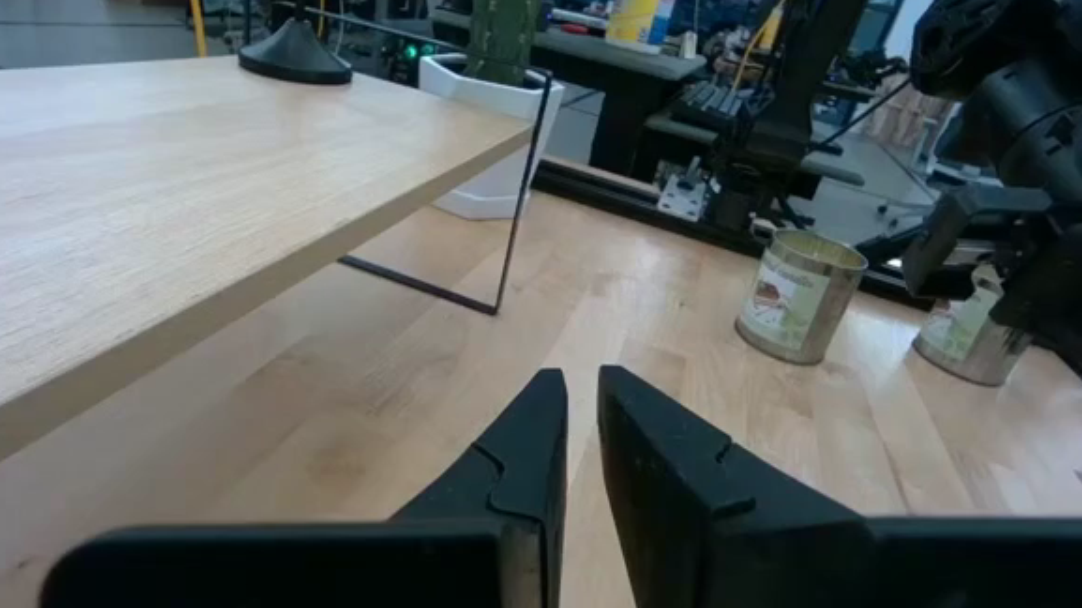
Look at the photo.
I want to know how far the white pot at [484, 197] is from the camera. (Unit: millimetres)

About 619 millimetres

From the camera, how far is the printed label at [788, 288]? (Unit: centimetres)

About 47.4 centimetres

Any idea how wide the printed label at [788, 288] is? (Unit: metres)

About 0.051 metres

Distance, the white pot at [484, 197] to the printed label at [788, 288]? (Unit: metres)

About 0.299 metres

